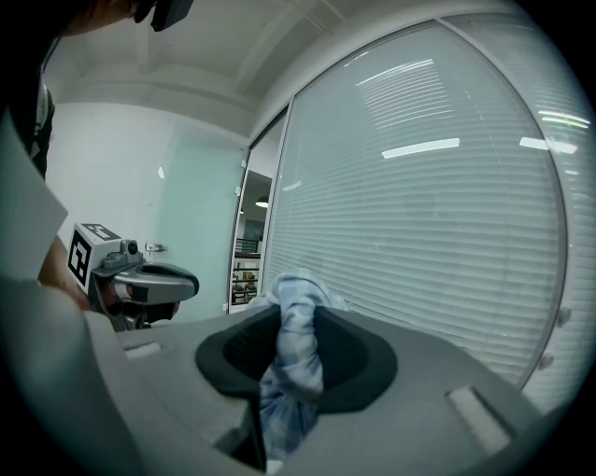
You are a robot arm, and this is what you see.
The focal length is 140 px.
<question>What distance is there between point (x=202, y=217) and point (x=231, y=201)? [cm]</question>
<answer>38.8 centimetres.</answer>
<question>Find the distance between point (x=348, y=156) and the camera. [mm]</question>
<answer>463 millimetres.</answer>
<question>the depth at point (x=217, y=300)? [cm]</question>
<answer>152.4 centimetres.</answer>
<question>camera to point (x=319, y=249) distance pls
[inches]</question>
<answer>20.9 inches.</answer>
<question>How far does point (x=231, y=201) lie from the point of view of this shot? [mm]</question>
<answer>1582 millimetres.</answer>
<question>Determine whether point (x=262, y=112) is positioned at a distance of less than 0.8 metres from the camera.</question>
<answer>No.</answer>
